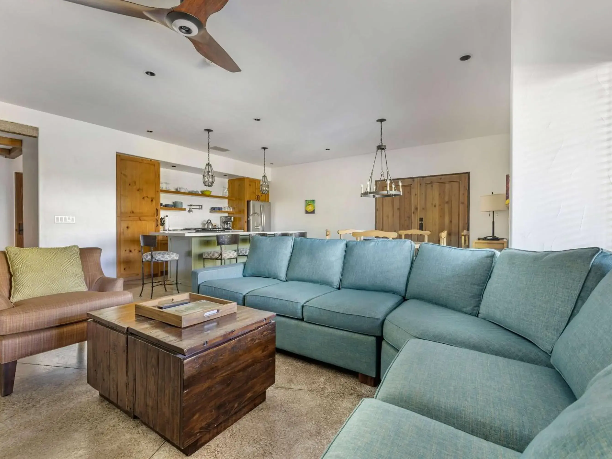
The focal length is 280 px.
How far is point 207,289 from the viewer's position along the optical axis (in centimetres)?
264

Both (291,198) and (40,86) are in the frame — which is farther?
(291,198)

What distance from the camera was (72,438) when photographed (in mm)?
1393

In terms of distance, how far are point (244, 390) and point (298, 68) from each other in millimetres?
2915

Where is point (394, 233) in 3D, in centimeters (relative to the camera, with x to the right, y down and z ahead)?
(124, 5, 390)

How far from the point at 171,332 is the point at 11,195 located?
6.95 meters

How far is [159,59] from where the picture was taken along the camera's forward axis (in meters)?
2.82

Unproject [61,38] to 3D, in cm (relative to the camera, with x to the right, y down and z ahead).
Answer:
(-213, -166, 252)

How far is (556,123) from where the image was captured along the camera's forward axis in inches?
72.8

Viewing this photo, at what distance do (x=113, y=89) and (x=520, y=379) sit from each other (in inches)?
178

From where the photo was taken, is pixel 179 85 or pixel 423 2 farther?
pixel 179 85

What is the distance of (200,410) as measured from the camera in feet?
4.22

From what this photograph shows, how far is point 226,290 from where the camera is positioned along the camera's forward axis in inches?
97.9

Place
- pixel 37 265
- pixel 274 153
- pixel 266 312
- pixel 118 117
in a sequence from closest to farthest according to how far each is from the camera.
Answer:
pixel 266 312 < pixel 37 265 < pixel 118 117 < pixel 274 153

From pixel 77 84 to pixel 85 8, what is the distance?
1542mm

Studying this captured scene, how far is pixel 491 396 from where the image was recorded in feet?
3.08

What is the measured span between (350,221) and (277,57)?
4482 millimetres

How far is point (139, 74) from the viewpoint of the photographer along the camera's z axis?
3.09 m

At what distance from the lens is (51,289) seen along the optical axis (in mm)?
2233

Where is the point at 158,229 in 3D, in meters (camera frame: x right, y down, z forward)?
(-2.89, 0.01, 5.61)

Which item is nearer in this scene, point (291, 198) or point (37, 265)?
point (37, 265)

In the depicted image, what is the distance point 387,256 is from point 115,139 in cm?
506

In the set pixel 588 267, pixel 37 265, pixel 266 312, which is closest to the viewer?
pixel 588 267
